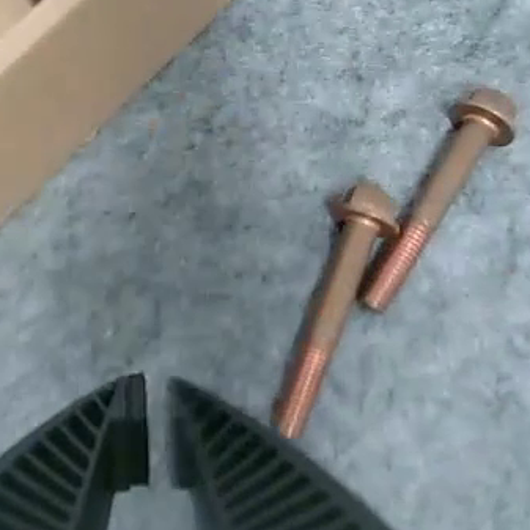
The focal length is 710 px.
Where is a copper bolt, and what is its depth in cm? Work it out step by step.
Location: (486, 114)
Edge pixels: (403, 284), (499, 93)
Span in the image = √((499 − 403)² + (284 − 93)²) = 214 px
True span ≈ 6.5 cm
Distance from the camera = focal length × true span ÷ span in the image = 710 × 6.5 ÷ 214 = 21.6 cm
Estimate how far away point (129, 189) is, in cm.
21.9
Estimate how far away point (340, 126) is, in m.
0.23
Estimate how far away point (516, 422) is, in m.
0.21
